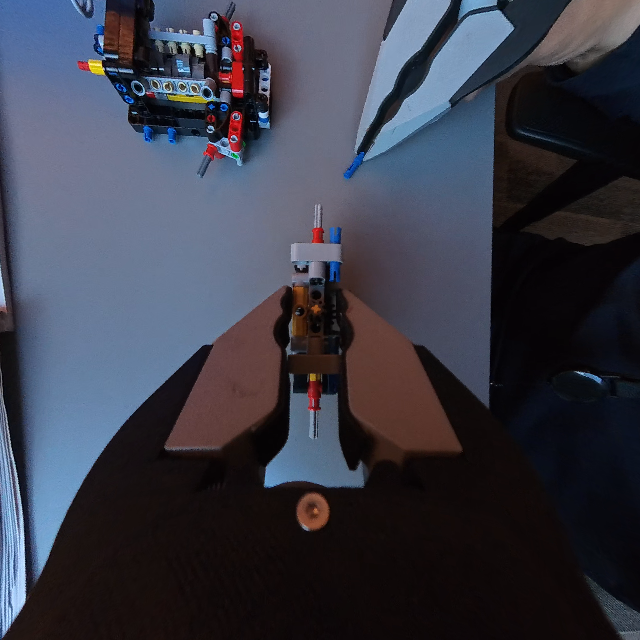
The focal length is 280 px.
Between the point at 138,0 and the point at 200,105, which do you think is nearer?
the point at 138,0

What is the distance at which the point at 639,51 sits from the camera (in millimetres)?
213

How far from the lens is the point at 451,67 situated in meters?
0.17

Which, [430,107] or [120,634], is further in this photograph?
[430,107]

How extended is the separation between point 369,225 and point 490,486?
19.3cm

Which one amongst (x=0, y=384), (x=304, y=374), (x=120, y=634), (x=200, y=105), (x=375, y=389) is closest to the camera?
(x=120, y=634)

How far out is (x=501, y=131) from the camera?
3.462 feet

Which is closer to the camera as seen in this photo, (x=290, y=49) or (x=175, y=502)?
(x=175, y=502)

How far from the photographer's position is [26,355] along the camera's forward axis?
17.6 cm

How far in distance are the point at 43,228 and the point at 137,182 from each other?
67 mm

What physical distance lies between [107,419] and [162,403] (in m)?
0.15

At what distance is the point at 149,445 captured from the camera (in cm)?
6.4

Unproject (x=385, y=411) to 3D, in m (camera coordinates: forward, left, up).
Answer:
(0.073, -0.017, -0.023)

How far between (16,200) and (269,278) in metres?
0.17

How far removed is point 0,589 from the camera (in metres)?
0.16

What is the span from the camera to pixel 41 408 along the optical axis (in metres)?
0.17

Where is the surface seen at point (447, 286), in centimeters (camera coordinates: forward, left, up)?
(22.3, -10.2, 2.7)

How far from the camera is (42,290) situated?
18.0cm

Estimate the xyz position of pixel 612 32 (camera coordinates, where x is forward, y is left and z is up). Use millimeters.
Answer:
(201, -211, 207)

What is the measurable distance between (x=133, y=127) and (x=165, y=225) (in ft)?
0.23

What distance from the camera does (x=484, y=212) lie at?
233 mm

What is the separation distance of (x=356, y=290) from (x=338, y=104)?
150 mm

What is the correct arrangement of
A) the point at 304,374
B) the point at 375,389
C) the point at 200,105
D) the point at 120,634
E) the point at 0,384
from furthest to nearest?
the point at 200,105 → the point at 0,384 → the point at 304,374 → the point at 375,389 → the point at 120,634
